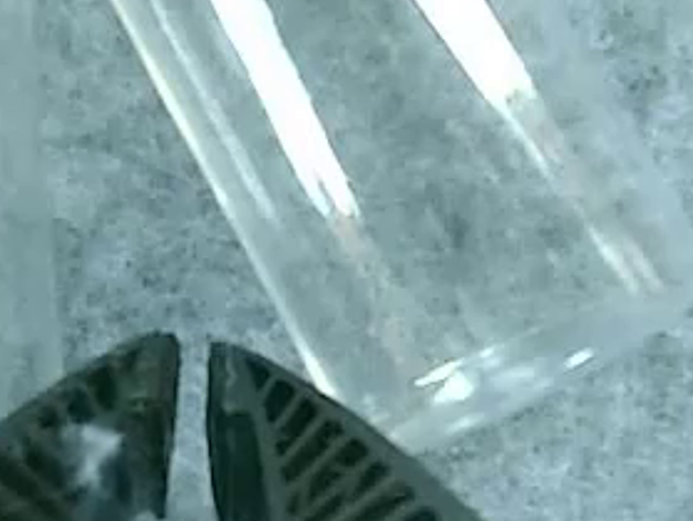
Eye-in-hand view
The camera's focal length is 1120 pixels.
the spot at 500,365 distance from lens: 14.1 cm
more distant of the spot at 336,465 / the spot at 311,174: the spot at 311,174
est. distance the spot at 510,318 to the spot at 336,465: 4.2 cm
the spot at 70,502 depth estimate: 9.8 cm
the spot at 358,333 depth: 14.0 cm
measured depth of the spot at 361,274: 14.0 cm
